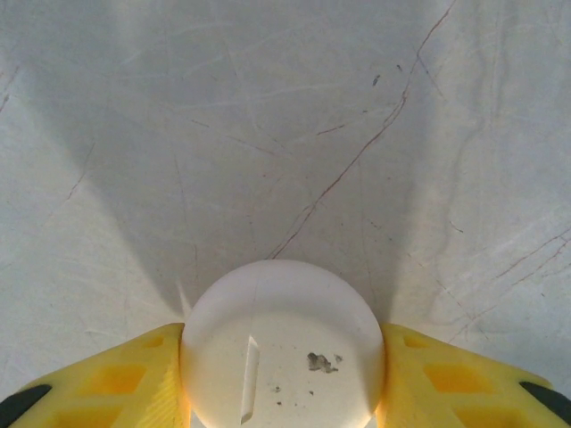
Query: So how far away from us is pixel (138, 50) in this picture? (Unit: centimeters) Answer in a sentence.
Result: Its depth is about 8.6 centimeters.
Query: Report the depth value at pixel (32, 289). (Unit: centimeters) Answer in a sentence.
Result: That's 10.0 centimeters.
Query: Need depth of pixel (66, 79) from the camera. (Unit: centimeters) Tell me briefly.
Result: Close to 8.8 centimeters.
Query: Please tell me the depth of pixel (413, 218) as seen from the camera. (Unit: centimeters) Answer in a sentence.
Result: The depth is 8.8 centimeters.
Query: Checking: how far is pixel (417, 53) from my camera right now? (Unit: centimeters) Tell me briefly.
Result: Looks like 8.1 centimeters.
